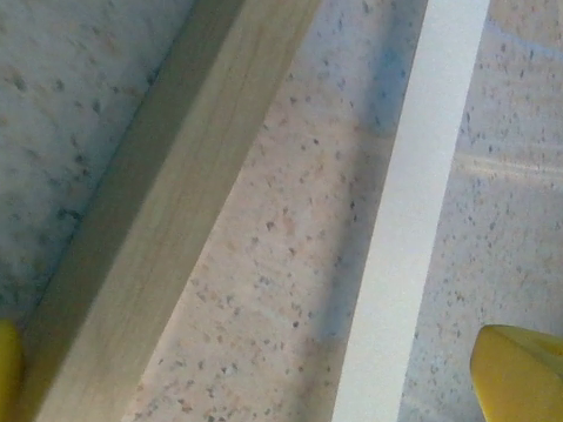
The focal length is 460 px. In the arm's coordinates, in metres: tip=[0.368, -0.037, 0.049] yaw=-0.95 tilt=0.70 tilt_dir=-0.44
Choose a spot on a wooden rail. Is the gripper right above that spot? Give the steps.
Wooden rail: at (180, 193)
Spot straight below the gripper: (162, 290)
Gap right in the picture ≈ -0.003 m
Gap up in the picture ≈ 0.029 m
Picture right, in the arm's axes = (cos(yaw), sin(yaw)) = (cos(-0.95), sin(-0.95)) = (0.582, -0.813)
Picture up, in the arm's axes = (-sin(yaw), cos(yaw)) = (0.813, 0.582)
Move = gap right · picture right + gap up · picture up = -0.003 · (0.582, -0.813) + 0.029 · (0.813, 0.582) = (0.022, 0.019) m
Target = tip + move = (0.368, -0.037) + (0.022, 0.019) = (0.390, -0.018) m
Length of the move = √(0.022² + 0.019²) = 0.029 m
Lined up (within 0.02 m)? 0.029 ≥ 0.02, so no
